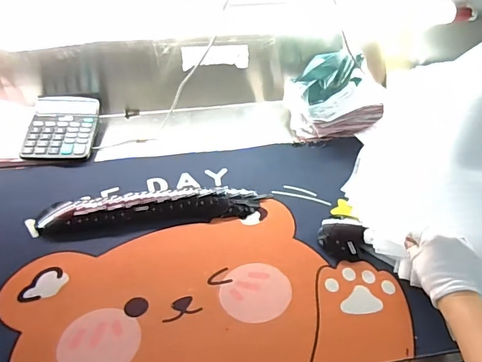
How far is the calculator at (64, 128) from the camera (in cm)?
80.5
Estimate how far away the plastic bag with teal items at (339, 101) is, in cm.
82.6
